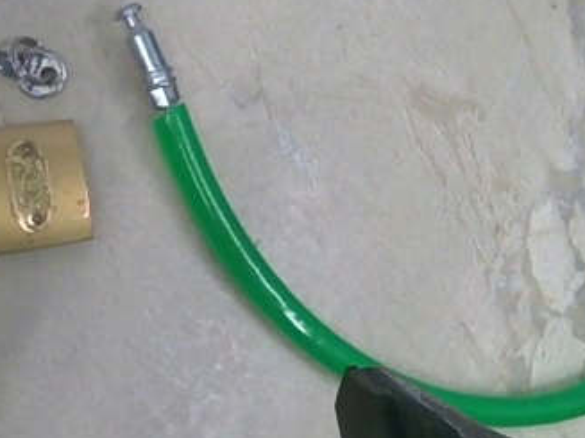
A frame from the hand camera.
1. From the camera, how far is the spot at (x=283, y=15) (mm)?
276 mm.
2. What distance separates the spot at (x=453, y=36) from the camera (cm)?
31.2 cm.
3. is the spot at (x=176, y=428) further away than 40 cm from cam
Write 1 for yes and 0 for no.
0
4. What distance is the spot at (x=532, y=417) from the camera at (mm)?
303 mm.
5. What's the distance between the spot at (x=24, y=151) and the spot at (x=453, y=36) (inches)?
6.9 in.
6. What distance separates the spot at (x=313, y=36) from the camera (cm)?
28.2 cm.
